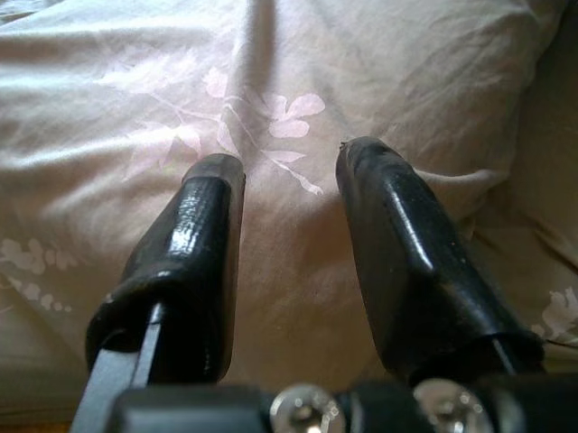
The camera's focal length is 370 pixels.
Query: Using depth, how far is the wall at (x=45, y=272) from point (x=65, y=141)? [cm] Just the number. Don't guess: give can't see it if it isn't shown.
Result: can't see it
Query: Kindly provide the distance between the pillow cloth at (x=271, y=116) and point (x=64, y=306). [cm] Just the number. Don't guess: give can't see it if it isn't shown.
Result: 19.3
